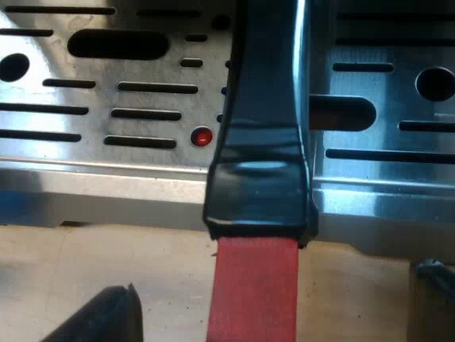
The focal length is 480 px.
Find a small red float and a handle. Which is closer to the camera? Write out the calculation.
Small red float: pixel (202, 137), depth ≈ 24.0 cm
Handle: pixel (258, 159), depth ≈ 11.7 cm
Comparison: 11.7 < 24.0
Closer to the camera: handle
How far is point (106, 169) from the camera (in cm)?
23.8
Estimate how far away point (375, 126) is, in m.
0.229
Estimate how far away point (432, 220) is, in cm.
21.6
